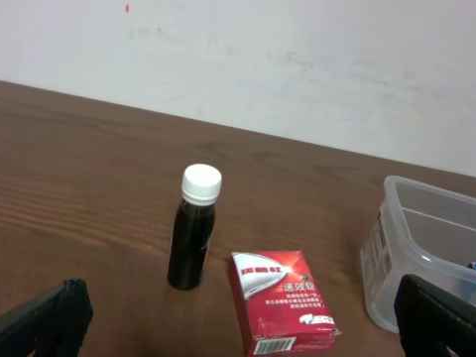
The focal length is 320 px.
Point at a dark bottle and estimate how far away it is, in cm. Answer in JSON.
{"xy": [194, 222], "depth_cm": 25.1}
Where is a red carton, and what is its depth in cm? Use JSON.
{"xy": [287, 322], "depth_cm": 24.0}
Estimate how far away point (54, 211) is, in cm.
34.0
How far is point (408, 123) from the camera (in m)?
0.574
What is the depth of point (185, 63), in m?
0.552
